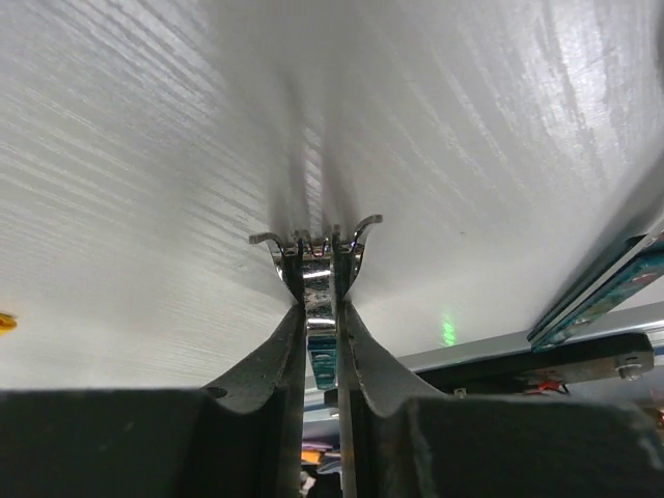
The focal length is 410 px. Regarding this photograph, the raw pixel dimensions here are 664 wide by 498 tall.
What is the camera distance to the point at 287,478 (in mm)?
71

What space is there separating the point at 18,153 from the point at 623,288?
0.152m

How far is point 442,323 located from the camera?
0.567 ft

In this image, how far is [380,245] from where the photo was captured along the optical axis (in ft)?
0.354

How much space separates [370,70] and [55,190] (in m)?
0.065

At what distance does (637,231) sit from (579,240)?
0.015 m

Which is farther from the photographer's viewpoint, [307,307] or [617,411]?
[307,307]

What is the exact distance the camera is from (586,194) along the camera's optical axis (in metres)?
0.093

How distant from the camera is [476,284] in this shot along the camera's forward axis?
0.137 m

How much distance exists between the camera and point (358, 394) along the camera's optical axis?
0.228ft

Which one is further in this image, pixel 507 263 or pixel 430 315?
pixel 430 315

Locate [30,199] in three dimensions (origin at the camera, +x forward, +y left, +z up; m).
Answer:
(0.081, 0.061, 0.011)

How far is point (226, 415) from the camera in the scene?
0.134 ft

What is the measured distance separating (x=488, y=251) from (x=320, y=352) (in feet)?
0.236

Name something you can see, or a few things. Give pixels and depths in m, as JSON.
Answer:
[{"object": "fork", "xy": [316, 242], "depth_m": 0.103}]

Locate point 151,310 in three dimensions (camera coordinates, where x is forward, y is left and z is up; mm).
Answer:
(139, 62, -20)

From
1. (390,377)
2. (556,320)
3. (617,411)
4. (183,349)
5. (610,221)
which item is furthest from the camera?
(183,349)

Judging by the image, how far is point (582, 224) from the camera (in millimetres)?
105
